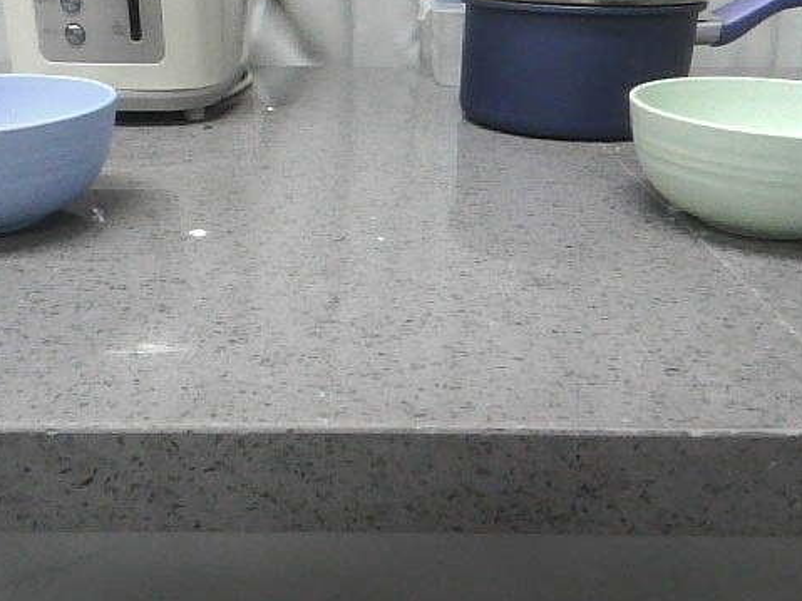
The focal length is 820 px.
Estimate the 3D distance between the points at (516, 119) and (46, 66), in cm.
32.2
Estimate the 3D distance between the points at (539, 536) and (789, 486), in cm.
8.1
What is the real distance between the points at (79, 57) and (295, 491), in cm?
41.6
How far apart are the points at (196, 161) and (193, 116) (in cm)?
3.3
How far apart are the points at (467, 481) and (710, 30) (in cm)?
46.2
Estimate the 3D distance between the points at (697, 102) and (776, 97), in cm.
4.0
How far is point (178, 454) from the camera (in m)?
0.25
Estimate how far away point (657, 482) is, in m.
0.25
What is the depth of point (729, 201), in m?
0.36
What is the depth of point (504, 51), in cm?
54.4
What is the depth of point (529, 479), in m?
0.25
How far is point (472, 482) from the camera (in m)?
0.25
